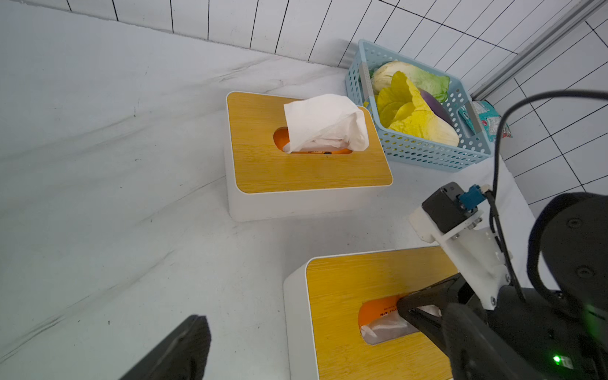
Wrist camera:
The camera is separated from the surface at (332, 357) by 22 cm.
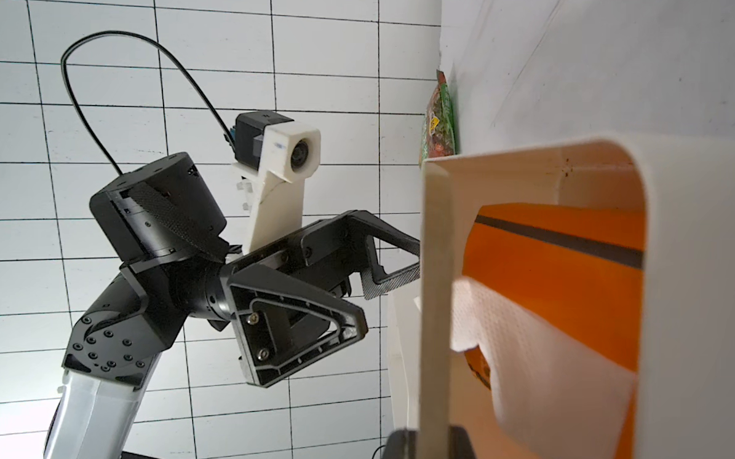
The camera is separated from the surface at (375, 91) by 71 cm.
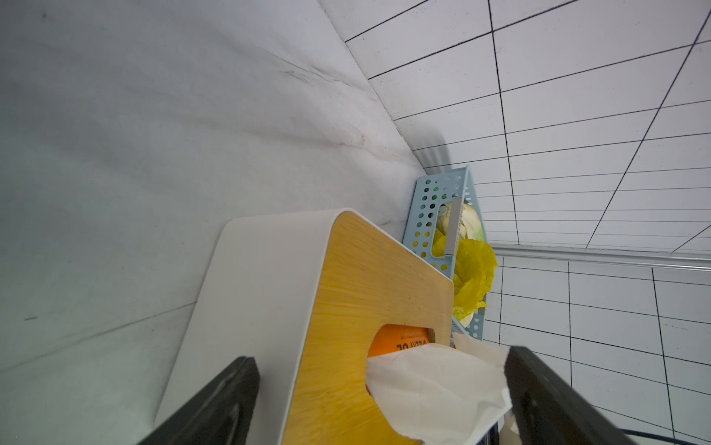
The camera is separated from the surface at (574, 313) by 67 cm.
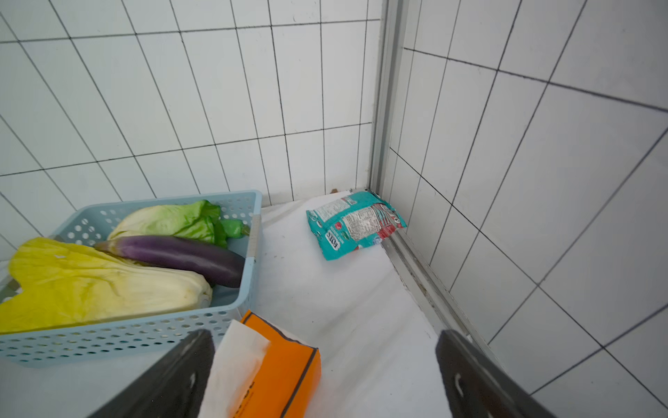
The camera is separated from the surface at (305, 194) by 53 cm.
